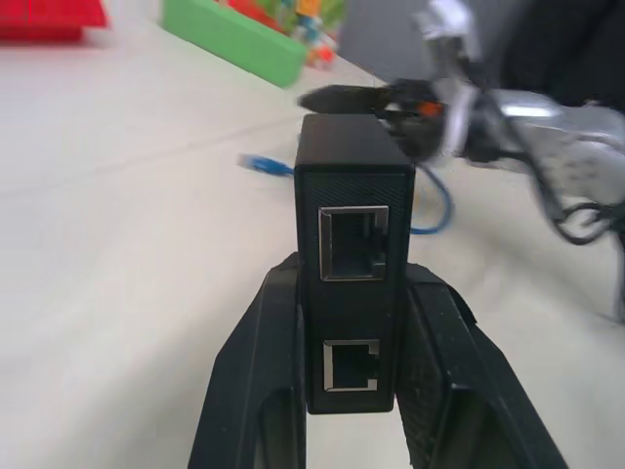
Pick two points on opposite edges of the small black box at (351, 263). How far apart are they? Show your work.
True span: about 2.0 cm
Opposite edges: (300, 263), (405, 263)
Apparent span = 405 - 300 = 105 px
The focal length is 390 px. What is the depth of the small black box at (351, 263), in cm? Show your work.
Distance = focal length * true span / apparent span = 390 * 2.0 / 105 = 7.4 cm
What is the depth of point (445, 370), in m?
0.061
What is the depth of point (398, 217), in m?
0.070
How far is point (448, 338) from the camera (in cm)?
6.5
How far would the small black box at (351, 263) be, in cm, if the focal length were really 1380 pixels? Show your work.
Distance = focal length * true span / apparent span = 1380 * 2.0 / 105 = 26.3 cm
